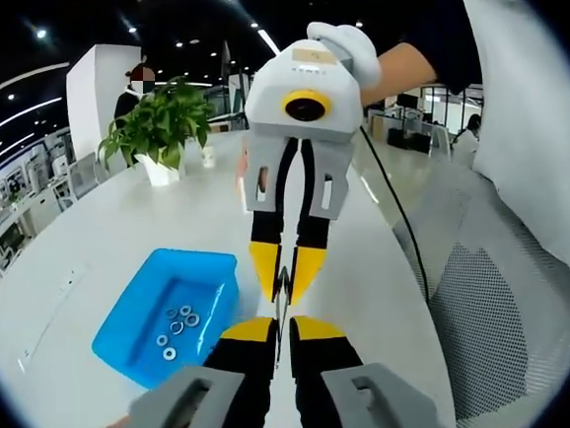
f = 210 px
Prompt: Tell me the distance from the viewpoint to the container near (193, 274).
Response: The depth is 25.1 centimeters.

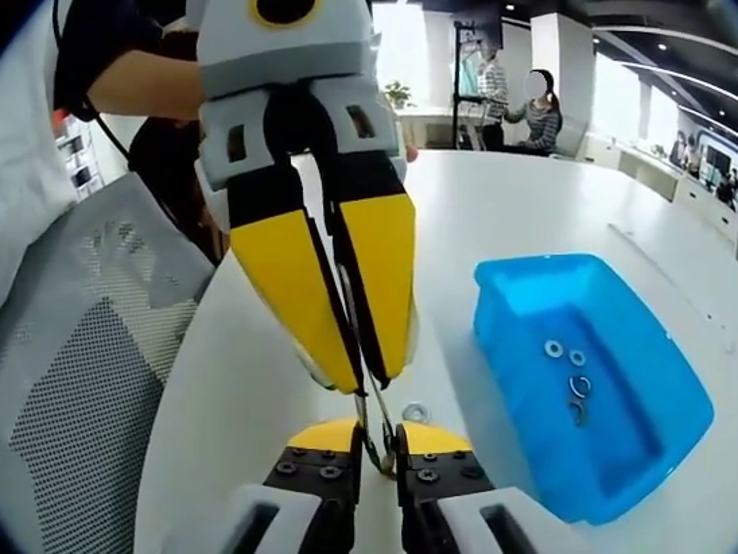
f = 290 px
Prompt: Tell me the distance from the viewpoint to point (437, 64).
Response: The depth is 302.5 centimeters.

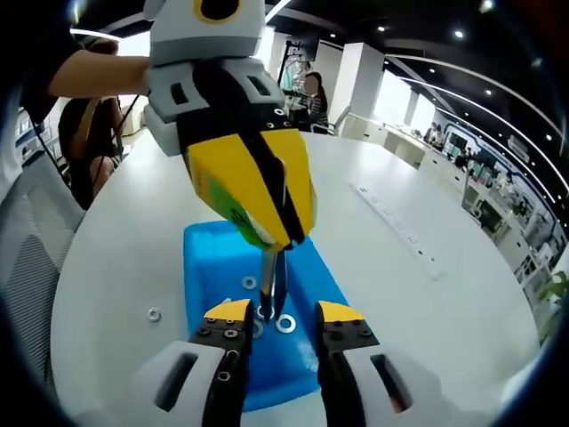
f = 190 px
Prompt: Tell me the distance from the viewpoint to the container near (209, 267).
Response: The depth is 19.5 centimeters.

